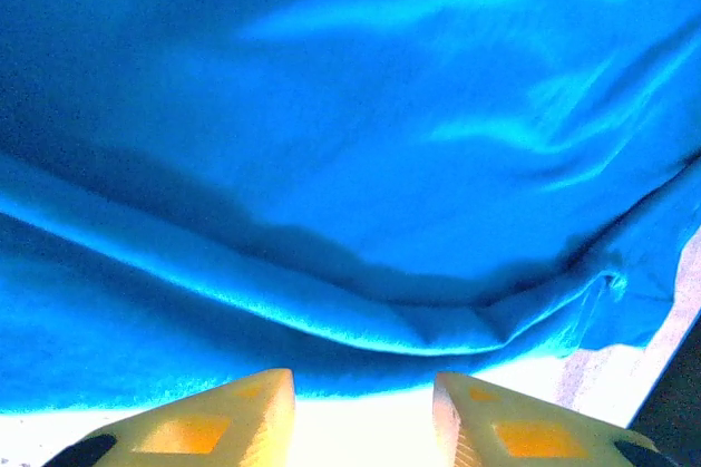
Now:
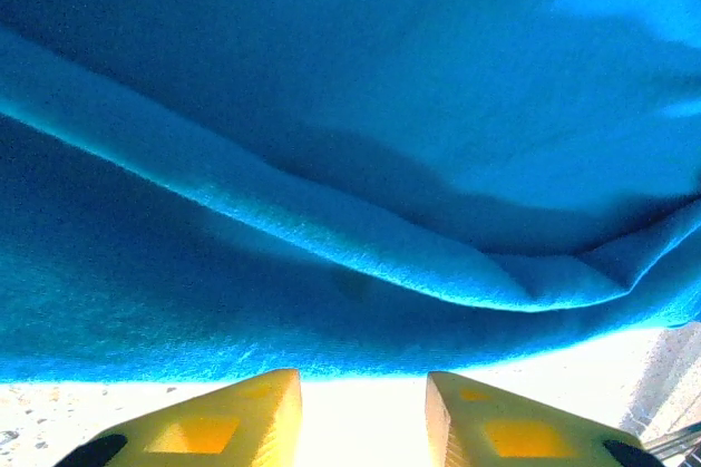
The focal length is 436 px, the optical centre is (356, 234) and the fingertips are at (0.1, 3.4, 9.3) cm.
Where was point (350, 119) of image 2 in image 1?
[290, 217]
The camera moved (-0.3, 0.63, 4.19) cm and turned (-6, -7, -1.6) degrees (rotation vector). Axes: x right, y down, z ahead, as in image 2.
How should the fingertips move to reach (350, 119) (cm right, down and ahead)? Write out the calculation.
Match in image 1: (290, 217)
Lens distortion: small
Corrected for the turn = (290, 217) rotated by (6, 7, 1.6) degrees = (345, 170)
Shift in y = 170 − 119 = 51 px
Pixels from centre = 170 − 234 = -64 px
Depth = (focal length × move down − pixels from centre × move ahead) ÷ shift = (436 × 0.63 − (-64) × 4.19) ÷ 51 = (274.68 − (-268.16)) ÷ 51 = 542.84 ÷ 51 = 10.6 cm
Right of the camera = (x − centre x) × depth ÷ focal length = (350 − 356) × 10.6 ÷ 436 = -0.1 cm
Down from the camera = (y − centre y) × depth ÷ focal length = (119 − 234) × 10.6 ÷ 436 = -2.8 cm
From the fingertips = (right, down, depth) − fingertips = (-0.1, -2.8, 10.6) − (0.1, 3.4, 9.3) = (-0.2, -6.2, 1.3) cm
Between the fingers? no
